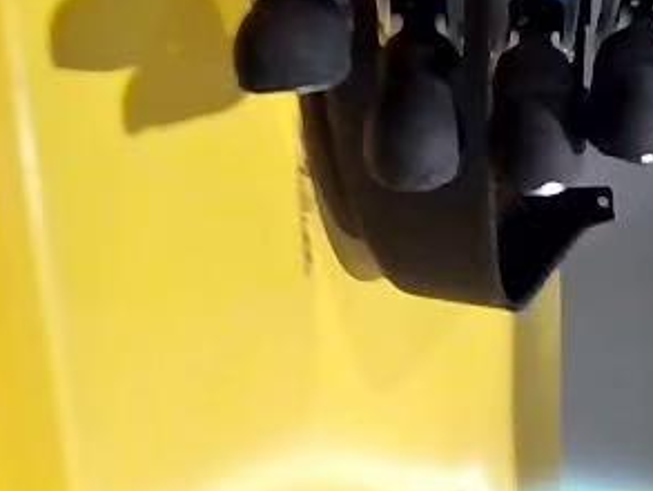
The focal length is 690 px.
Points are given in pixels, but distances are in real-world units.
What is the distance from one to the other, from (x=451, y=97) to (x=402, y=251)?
9.9cm

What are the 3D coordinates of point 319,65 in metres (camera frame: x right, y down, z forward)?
(-0.001, -0.030, 0.116)

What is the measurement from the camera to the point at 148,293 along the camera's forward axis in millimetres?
177

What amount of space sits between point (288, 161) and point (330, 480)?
0.366 feet

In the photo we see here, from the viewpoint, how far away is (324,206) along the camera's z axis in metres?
0.232

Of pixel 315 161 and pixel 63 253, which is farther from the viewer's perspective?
pixel 315 161

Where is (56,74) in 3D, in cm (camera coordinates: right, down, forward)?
(-5.2, -3.4, 15.2)

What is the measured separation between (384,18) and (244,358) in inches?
4.46

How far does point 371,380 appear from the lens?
0.265 metres

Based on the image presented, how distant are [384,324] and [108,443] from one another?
12.1 cm

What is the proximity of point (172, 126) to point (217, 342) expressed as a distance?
5.8 cm

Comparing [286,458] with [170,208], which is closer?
[170,208]

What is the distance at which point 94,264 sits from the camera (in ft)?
0.541

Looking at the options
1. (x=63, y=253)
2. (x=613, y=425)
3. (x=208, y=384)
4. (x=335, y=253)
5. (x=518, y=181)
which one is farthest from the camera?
(x=613, y=425)

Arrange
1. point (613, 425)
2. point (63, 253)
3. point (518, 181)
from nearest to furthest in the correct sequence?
1. point (518, 181)
2. point (63, 253)
3. point (613, 425)

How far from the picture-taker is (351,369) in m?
0.252

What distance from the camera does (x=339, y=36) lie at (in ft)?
0.386

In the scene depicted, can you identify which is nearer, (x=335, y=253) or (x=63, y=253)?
(x=63, y=253)

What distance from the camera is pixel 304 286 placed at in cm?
22.7

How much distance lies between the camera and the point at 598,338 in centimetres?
76.6

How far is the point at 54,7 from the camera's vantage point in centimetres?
15.0

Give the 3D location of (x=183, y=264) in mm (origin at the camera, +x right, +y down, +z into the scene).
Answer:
(-34, 4, 185)
